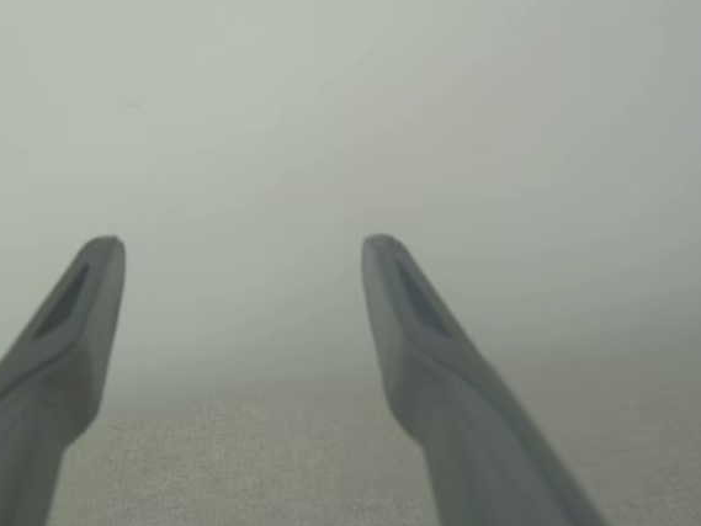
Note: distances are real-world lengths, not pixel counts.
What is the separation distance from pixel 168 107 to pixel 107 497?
0.311 metres

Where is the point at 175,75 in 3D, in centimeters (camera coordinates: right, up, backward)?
(-14.5, 15.6, -47.8)

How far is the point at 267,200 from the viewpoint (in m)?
0.540

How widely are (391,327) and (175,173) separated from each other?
18.10 inches

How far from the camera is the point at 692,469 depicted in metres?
0.334

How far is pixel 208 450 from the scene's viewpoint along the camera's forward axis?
0.349m

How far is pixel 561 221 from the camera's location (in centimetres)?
60.7

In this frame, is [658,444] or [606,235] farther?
[606,235]

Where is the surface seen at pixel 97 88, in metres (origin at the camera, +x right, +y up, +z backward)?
(-0.209, 0.146, -0.469)

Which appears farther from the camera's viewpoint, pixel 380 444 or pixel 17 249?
pixel 17 249

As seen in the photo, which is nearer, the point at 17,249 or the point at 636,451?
the point at 636,451

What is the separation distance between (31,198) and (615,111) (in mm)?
529

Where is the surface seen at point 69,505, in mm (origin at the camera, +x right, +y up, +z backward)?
(-146, -127, -305)

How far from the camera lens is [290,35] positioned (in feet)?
1.585

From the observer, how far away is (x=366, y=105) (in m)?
0.521

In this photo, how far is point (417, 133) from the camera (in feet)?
1.775

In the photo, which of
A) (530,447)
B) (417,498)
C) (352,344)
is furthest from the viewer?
(352,344)

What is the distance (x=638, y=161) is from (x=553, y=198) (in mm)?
86

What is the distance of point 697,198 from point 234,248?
0.451m

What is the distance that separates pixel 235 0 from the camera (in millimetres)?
463

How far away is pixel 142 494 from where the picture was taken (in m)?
0.314

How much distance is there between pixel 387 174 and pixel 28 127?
31.5 cm

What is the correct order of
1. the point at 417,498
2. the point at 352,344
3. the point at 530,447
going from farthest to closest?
the point at 352,344, the point at 417,498, the point at 530,447
